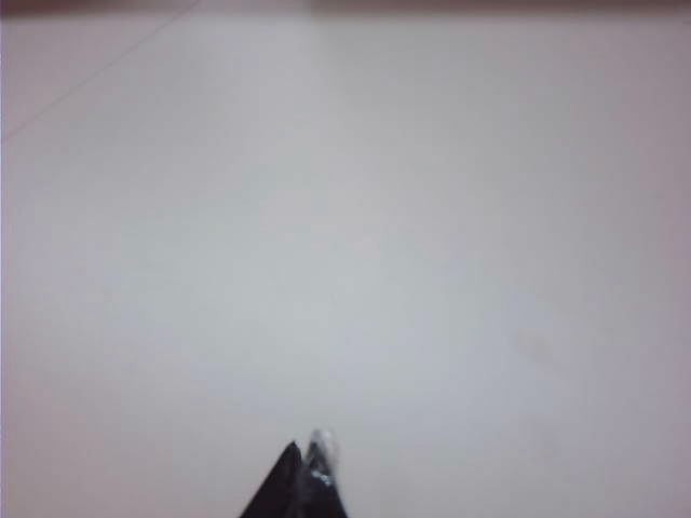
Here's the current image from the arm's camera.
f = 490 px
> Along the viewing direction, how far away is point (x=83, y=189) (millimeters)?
348 millimeters from the camera.
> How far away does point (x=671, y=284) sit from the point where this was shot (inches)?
Somewhere near 8.3 inches.
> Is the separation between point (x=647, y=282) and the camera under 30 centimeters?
yes
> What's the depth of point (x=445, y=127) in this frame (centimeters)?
32.2 centimeters, roughly.
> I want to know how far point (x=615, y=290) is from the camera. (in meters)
0.214 meters, roughly.
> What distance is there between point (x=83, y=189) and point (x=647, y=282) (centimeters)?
Best guess: 34.9 centimeters.
